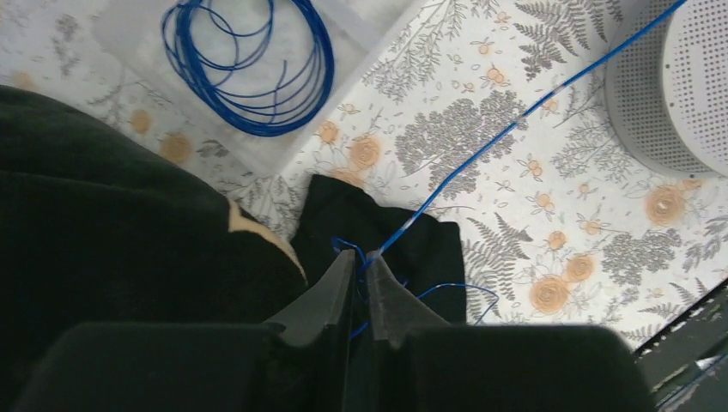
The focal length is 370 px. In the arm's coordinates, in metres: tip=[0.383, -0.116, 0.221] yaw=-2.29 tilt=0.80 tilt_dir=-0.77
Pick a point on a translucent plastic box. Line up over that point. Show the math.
Translucent plastic box: at (365, 23)
Spot straight below the gripper: (353, 215)
Offset right in the image ≈ 0.012 m
Offset up in the image ≈ 0.175 m
Image right, in the arm's axes = (cos(yaw), sin(yaw)) = (cos(-2.29), sin(-2.29)) = (-0.659, -0.752)
Image up, in the arm's axes = (-sin(yaw), cos(yaw)) = (0.752, -0.659)
Move = offset right · image right + offset up · image up = 0.012 · (-0.659, -0.752) + 0.175 · (0.752, -0.659) = (0.124, -0.124) m
Target = tip + move = (0.383, -0.116) + (0.124, -0.124) = (0.507, -0.240) m
Length of the move = √(0.124² + (-0.124)²) = 0.175 m
Lined up before the move (within 0.02 m)? 0.175 ≥ 0.02, so no
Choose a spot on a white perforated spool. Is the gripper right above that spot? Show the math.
White perforated spool: at (646, 130)
Spot straight below the gripper: (353, 215)
Offset right in the image ≈ 0.258 m
Offset up in the image ≈ 0.076 m
Image right, in the arm's axes = (cos(yaw), sin(yaw)) = (cos(-2.29), sin(-2.29)) = (-0.659, -0.752)
Image up, in the arm's axes = (-sin(yaw), cos(yaw)) = (0.752, -0.659)
Move = offset right · image right + offset up · image up = 0.258 · (-0.659, -0.752) + 0.076 · (0.752, -0.659) = (-0.113, -0.244) m
Target = tip + move = (0.383, -0.116) + (-0.113, -0.244) = (0.270, -0.360) m
Length of the move = √((-0.113)² + (-0.244)²) = 0.269 m
Lined up (within 0.02 m)? 0.269 ≥ 0.02, so no
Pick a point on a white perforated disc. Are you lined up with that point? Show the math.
White perforated disc: at (696, 39)
Spot straight below the gripper: (353, 215)
Offset right in the image ≈ 0.267 m
Offset up in the image ≈ 0.142 m
Image right, in the arm's axes = (cos(yaw), sin(yaw)) = (cos(-2.29), sin(-2.29)) = (-0.659, -0.752)
Image up, in the arm's axes = (-sin(yaw), cos(yaw)) = (0.752, -0.659)
Move = offset right · image right + offset up · image up = 0.267 · (-0.659, -0.752) + 0.142 · (0.752, -0.659) = (-0.069, -0.294) m
Target = tip + move = (0.383, -0.116) + (-0.069, -0.294) = (0.314, -0.410) m
Length of the move = √((-0.069)² + (-0.294)²) = 0.302 m
Lined up (within 0.02 m)? 0.302 ≥ 0.02, so no
